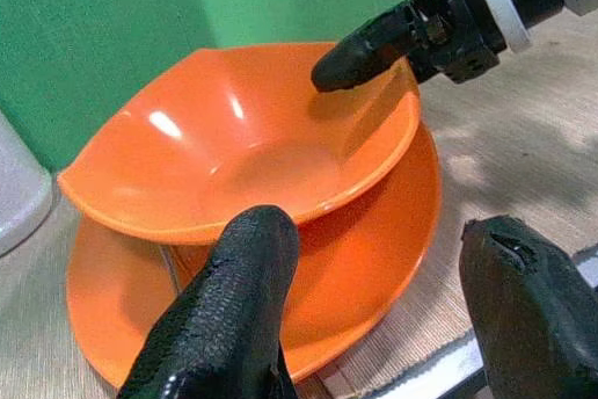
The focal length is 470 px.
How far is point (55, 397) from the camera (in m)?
0.23
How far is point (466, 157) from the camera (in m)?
0.30
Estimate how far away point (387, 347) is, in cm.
20.7
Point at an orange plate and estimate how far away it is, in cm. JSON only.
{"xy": [233, 132], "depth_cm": 33.1}
